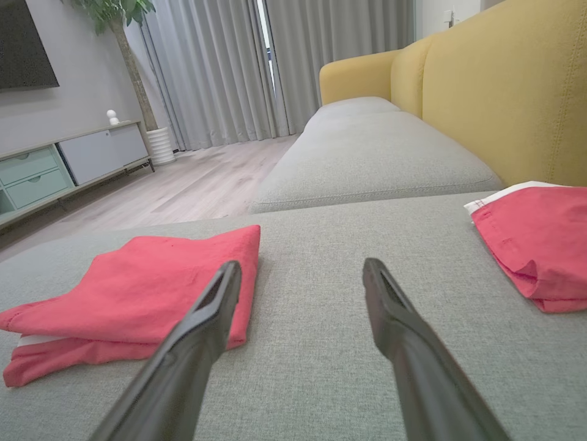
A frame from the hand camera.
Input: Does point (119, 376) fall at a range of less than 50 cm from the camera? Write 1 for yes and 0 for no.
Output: 1
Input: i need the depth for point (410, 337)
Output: 7.0 cm
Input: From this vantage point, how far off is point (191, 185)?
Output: 229.0 cm
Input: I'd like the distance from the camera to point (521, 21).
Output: 57.2 cm
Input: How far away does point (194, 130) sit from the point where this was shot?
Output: 386.7 cm
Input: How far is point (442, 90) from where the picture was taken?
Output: 109.7 cm
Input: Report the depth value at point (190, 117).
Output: 381.0 cm
